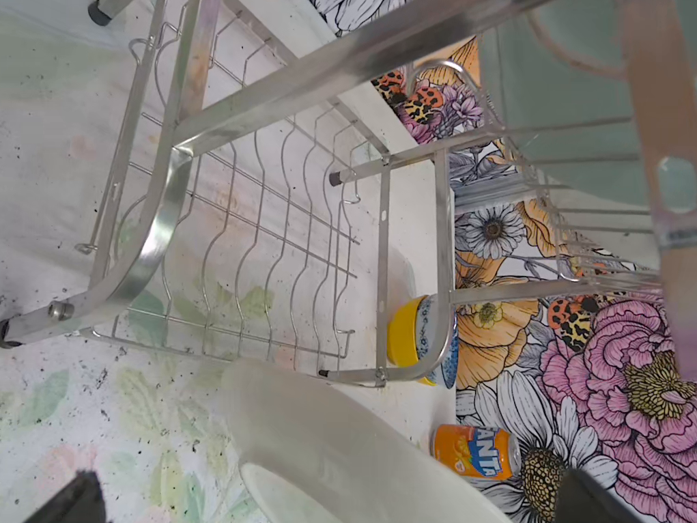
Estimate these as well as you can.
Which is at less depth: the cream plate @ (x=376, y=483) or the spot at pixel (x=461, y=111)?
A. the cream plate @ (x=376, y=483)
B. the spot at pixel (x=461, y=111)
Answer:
A. the cream plate @ (x=376, y=483)
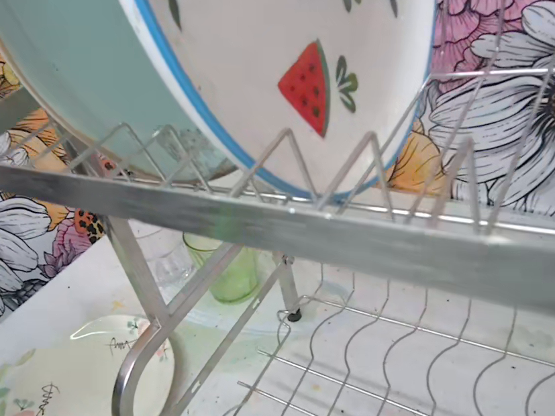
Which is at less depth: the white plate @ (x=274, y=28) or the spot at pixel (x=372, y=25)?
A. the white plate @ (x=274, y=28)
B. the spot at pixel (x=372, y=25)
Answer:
A. the white plate @ (x=274, y=28)
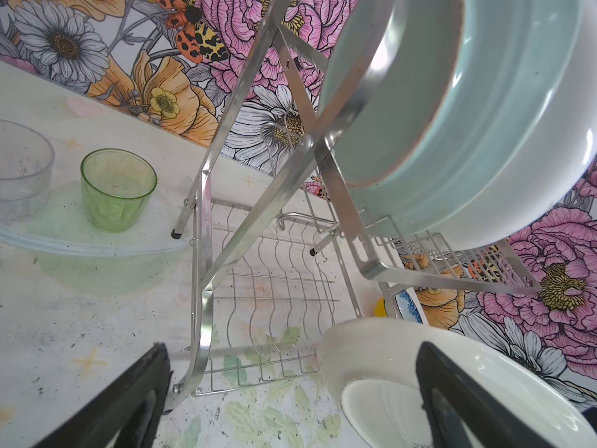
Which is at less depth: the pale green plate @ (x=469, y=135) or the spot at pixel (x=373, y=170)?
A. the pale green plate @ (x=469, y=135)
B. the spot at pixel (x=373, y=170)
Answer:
A. the pale green plate @ (x=469, y=135)
